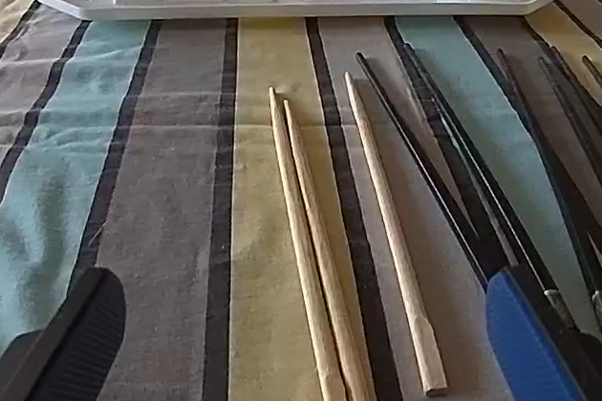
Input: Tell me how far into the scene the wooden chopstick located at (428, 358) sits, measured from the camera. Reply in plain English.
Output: Around 0.17m.
